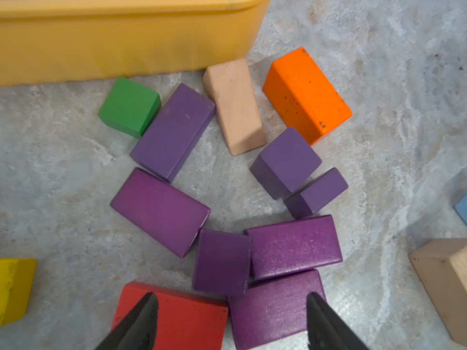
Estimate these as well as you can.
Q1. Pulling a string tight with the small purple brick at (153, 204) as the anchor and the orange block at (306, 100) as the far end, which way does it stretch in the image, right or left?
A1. right

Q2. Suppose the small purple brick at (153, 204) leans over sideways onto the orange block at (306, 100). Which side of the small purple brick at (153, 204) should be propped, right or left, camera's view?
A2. right

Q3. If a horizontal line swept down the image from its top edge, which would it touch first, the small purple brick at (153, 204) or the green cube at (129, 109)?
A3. the green cube

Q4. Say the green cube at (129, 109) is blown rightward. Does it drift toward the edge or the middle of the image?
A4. the middle

